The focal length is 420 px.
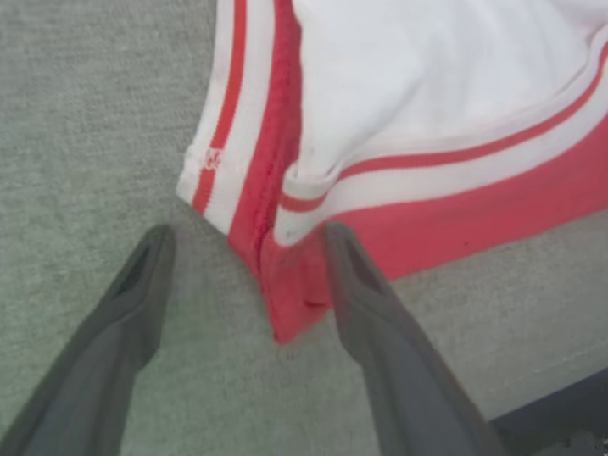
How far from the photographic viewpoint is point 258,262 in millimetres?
106

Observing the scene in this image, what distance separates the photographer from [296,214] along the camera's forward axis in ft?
0.338

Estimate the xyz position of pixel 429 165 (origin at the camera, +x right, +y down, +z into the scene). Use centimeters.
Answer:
(3.5, -1.8, 12.0)

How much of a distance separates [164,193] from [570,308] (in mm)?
144

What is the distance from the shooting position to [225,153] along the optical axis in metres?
0.104

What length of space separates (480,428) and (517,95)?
103 millimetres

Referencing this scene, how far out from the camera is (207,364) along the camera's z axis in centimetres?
10.8

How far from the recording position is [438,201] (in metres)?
0.123

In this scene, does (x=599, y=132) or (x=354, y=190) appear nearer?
(x=354, y=190)

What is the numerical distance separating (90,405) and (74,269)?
0.143 feet

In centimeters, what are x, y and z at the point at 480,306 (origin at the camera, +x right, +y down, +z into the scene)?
(5.7, 2.5, 14.2)

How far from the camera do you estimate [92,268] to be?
0.096 meters

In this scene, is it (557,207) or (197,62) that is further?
(557,207)

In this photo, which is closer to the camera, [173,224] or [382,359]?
[382,359]

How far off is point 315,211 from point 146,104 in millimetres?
51

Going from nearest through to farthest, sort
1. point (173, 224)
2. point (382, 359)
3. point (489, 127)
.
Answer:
point (382, 359) < point (173, 224) < point (489, 127)

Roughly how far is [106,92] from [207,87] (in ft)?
0.083

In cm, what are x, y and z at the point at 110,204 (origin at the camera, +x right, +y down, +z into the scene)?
(-4.7, -0.6, 9.8)

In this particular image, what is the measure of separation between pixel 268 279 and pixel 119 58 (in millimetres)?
68

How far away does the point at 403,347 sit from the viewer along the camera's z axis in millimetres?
74

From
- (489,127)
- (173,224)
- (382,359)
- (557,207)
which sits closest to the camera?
(382,359)

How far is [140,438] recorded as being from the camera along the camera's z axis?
103mm

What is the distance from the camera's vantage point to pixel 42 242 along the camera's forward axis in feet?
0.305
